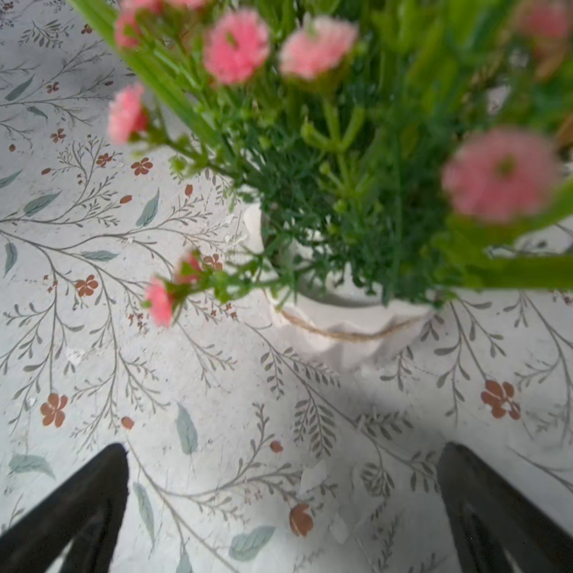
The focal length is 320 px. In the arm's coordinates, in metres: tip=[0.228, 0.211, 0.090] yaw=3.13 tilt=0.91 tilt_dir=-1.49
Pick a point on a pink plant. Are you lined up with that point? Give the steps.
Pink plant: pixel (238, 37)
Going straight down, the gripper lands at: (309, 457)
Gap right in the picture ≈ -0.001 m
Gap up in the picture ≈ 0.060 m
Picture right, in the arm's axes = (cos(yaw), sin(yaw)) = (cos(3.13), sin(3.13)) = (-1.000, 0.012)
Picture up, in the arm's axes = (-sin(yaw), cos(yaw)) = (-0.012, -1.000)
Move = gap right × picture right + gap up × picture up = -0.001 × (-1.000, 0.012) + 0.060 × (-0.012, -1.000) = (0.000, -0.060) m
Target = tip + move = (0.228, 0.211) + (0.000, -0.060) = (0.228, 0.151) m
Length of the move = √(0.000² + (-0.060)²) = 0.060 m
Lined up (within 0.02 m)? 0.060 ≥ 0.02, so no
